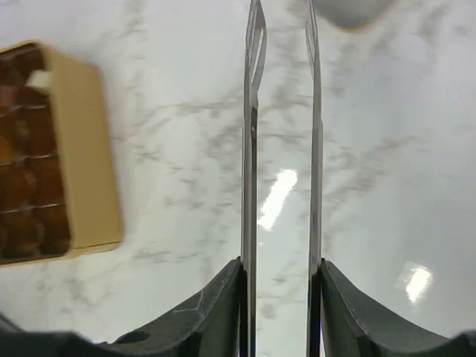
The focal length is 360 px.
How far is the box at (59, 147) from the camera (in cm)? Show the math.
Actual span ≈ 17.1 cm
Edge pixels: (59, 52), (59, 258)
Span in pixels = 258 − 52 = 206 px
Depth = focal length × actual span ÷ span in pixels = 360 × 17.1 ÷ 206 = 29.9 cm
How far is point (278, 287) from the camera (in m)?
0.304
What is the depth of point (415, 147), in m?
0.271
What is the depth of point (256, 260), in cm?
30.6
